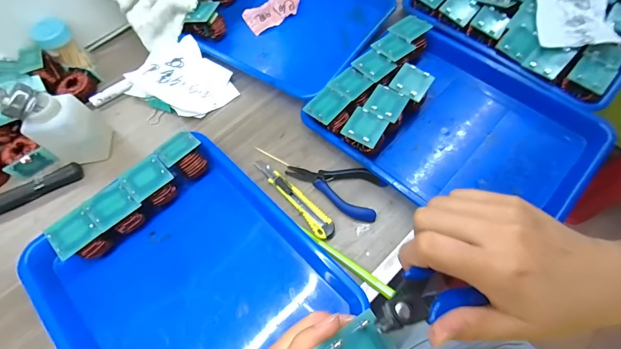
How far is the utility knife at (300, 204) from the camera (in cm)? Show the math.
Edges: (259, 161), (328, 240)
Actual span across the line of sight ≈ 12.8 cm
Span in pixels = √((328 − 259)² + (240 − 161)²) = 105 px
Focal length ≈ 330 px
Distance from the camera = focal length × actual span / span in pixels = 330 × 12.8 / 105 = 40.2 cm
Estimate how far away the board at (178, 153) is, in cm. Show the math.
Edges: (168, 139), (203, 176)
Actual span across the line of sight ≈ 6.2 cm
Span in pixels = √((203 − 168)² + (176 − 139)²) = 51 px
Distance from the camera = focal length × actual span / span in pixels = 330 × 6.2 / 51 = 40.1 cm
